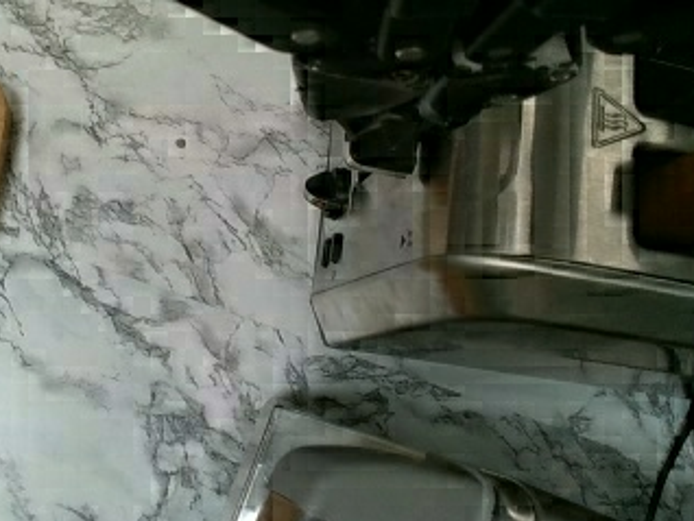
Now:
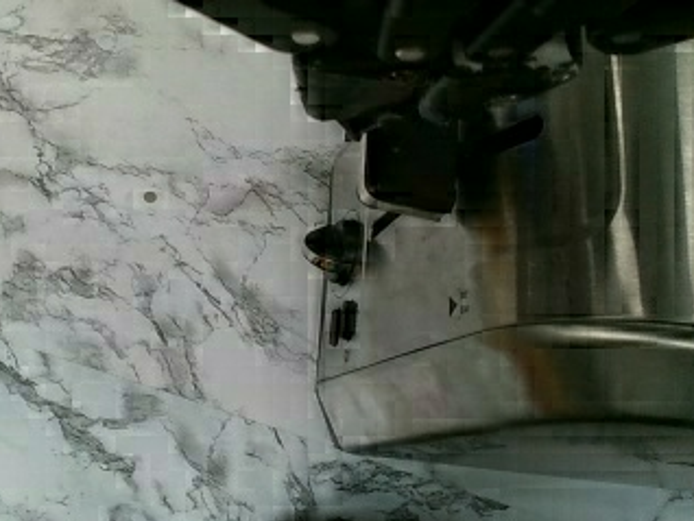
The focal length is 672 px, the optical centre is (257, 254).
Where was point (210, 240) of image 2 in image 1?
[230, 180]
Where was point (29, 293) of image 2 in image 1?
[86, 220]
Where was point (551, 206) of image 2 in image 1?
[473, 172]
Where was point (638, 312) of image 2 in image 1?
[527, 250]
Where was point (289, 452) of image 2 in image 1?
[288, 347]
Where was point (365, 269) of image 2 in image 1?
[350, 208]
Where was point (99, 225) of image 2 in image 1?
[140, 166]
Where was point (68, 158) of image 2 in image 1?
[114, 109]
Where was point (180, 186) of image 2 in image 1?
[205, 134]
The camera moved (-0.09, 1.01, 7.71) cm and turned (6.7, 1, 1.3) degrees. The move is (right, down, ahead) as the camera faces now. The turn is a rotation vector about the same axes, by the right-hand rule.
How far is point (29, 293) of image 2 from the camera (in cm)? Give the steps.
In image 1: (86, 220)
Lens distortion: small
Corrected for the turn = (86, 220) rotated by (-6.7, -1, -1.3) degrees = (73, 303)
Disparity in x = 73 − 29 = 44 px
Pixels from centre = 73 − 257 = -184 px
Depth = (focal length × move right − pixels from centre × move ahead) / disparity = (672 × (-0.09) − (-184) × 7.71) / 44 = (-60.48 − (-1418.64)) / 44 = 1358.16 / 44 = 30.9 cm
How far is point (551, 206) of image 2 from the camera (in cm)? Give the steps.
In image 1: (473, 172)
Lens distortion: small
Corrected for the turn = (473, 172) rotated by (-6.7, -1, -1.3) degrees = (458, 247)
Disparity in x = 458 − 551 = -93 px
Pixels from centre = 458 − 257 = 201 px
Depth = (focal length × move right − pixels from centre × move ahead) / disparity = (672 × (-0.09) − 201 × 7.71) / (-93) = (-60.48 − 1549.71) / (-93) = -1610.19 / (-93) = 17.3 cm
